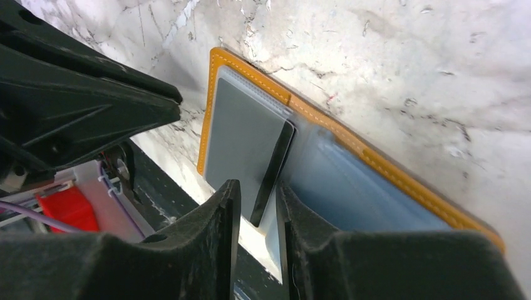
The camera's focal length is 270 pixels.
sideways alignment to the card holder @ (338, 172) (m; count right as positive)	0.036
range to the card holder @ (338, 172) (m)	0.120
